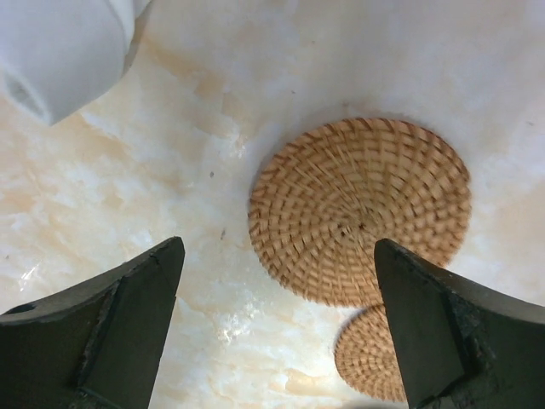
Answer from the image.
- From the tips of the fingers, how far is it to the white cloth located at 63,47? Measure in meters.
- I'd put it at 0.11 m.
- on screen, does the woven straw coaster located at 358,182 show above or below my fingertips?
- In the shot, the woven straw coaster located at 358,182 is above the fingertips.
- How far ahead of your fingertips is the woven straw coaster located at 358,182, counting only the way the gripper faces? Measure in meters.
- About 0.03 m, forward only.
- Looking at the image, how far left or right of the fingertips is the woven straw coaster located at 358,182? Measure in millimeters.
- My estimate is 37 mm to the right.
